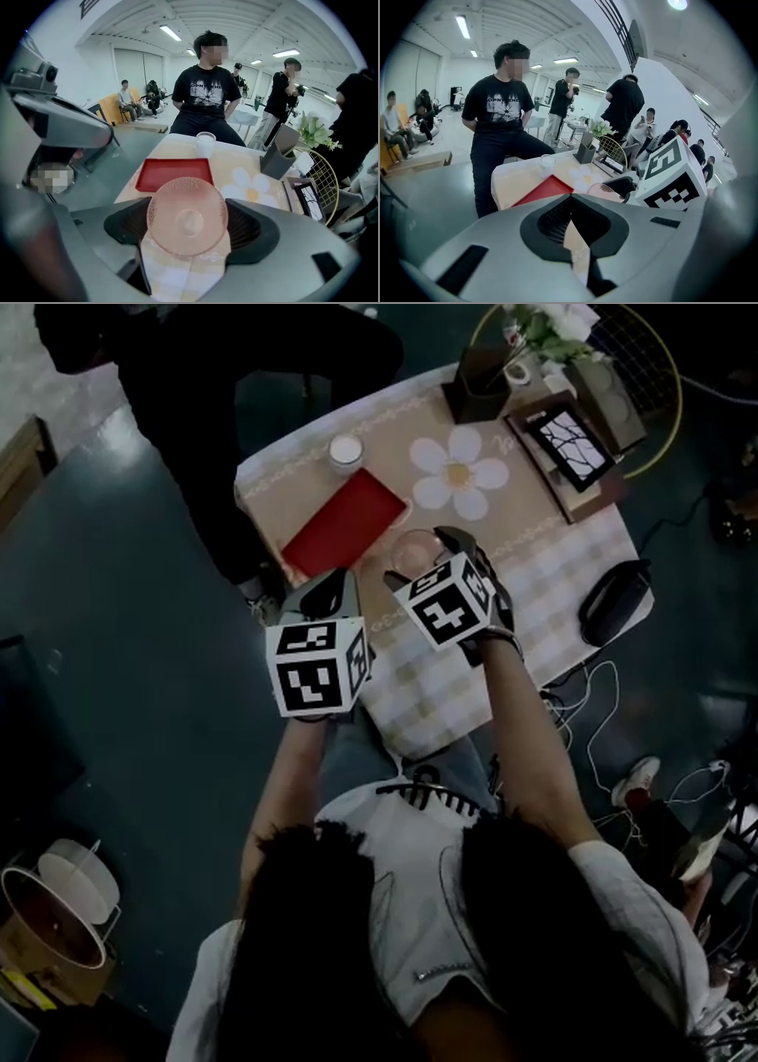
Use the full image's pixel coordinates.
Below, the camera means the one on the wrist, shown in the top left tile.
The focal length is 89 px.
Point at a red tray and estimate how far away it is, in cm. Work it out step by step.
Position in the image: (175, 175)
Opposite edges: (139, 175), (212, 175)
Apparent span = 212 - 139 = 73 px
Real span ~ 20.4 cm
Depth = focal length * real span / apparent span = 89 * 20.4 / 73 = 24.9 cm
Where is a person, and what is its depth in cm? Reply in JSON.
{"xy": [206, 94], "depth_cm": 59.3}
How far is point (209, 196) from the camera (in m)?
0.087
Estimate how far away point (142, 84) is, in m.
2.862
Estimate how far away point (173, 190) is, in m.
0.089
